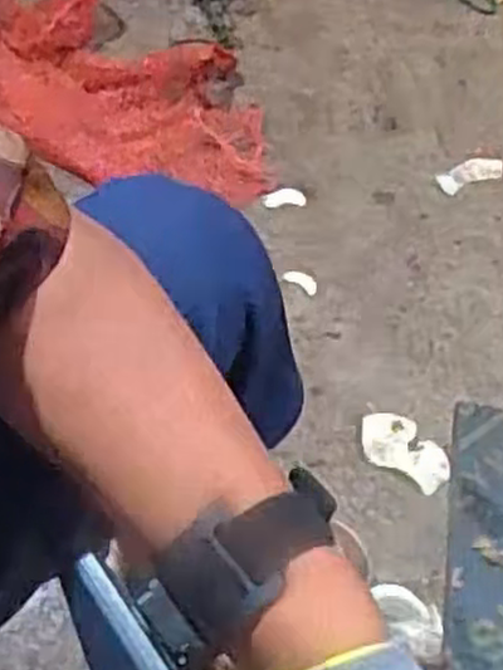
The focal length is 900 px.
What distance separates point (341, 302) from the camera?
99.1 centimetres

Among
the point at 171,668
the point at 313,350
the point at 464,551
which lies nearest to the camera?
the point at 171,668

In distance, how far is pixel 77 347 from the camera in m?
0.311

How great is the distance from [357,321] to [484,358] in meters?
0.139

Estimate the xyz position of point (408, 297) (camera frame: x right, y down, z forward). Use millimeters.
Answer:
(171, -41, 994)

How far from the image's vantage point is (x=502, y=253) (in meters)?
1.028

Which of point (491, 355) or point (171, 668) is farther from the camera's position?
point (491, 355)

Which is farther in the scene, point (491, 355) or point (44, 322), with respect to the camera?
point (491, 355)

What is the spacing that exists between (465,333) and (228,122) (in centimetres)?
39.7

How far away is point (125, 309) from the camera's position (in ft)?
1.071

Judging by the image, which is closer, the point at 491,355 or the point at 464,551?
the point at 464,551

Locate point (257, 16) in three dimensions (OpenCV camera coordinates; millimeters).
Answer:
(7, -437, 1235)

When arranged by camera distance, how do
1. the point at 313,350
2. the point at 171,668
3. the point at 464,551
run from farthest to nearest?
the point at 313,350
the point at 464,551
the point at 171,668

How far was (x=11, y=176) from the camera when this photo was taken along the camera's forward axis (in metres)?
0.307

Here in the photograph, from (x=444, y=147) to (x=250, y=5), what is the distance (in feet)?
1.150

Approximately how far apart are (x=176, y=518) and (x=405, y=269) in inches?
29.88

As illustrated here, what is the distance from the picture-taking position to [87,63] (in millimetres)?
1125

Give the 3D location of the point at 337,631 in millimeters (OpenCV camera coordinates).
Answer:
(27, 95, 288)

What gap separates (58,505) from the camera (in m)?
0.434

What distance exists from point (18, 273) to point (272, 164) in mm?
804

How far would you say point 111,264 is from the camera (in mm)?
334

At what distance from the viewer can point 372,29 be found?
1.254m

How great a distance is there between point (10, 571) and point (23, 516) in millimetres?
30
